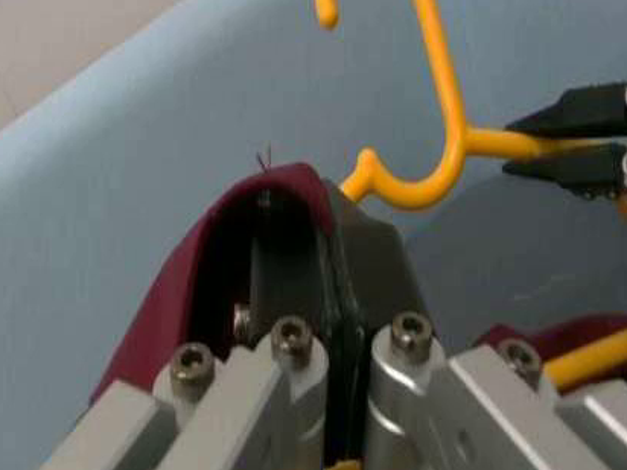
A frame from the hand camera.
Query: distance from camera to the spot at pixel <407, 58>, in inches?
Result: 28.0 inches
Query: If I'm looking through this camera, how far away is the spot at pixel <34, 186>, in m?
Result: 0.508 metres
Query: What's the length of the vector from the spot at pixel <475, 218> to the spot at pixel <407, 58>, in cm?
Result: 19.4 centimetres
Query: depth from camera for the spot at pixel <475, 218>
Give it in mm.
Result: 711 millimetres
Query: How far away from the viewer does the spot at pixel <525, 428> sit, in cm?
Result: 7.3 centimetres
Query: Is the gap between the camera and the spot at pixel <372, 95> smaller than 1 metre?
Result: Yes
